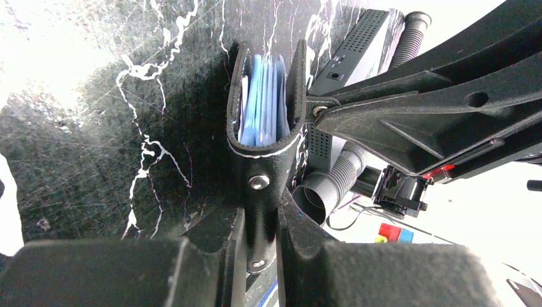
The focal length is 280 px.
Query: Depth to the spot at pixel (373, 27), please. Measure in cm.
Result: 27.9 cm.
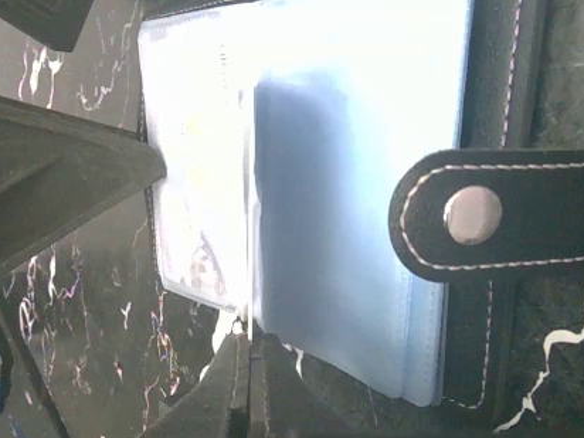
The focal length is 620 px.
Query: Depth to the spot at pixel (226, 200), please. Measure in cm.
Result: 19.1 cm.
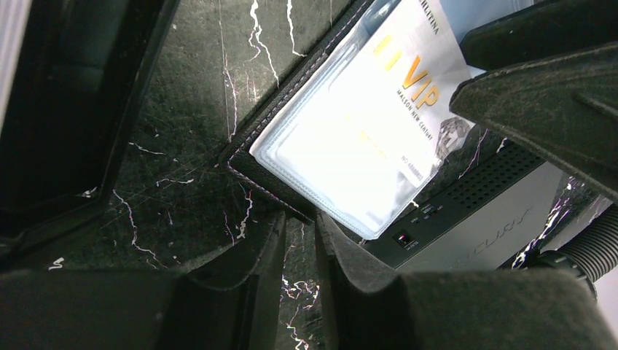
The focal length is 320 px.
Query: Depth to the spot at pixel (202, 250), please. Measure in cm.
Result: 13.9 cm.
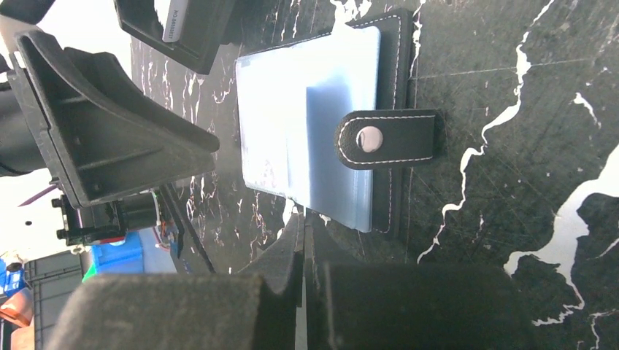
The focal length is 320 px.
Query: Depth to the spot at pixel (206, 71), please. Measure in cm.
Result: 24.6 cm.
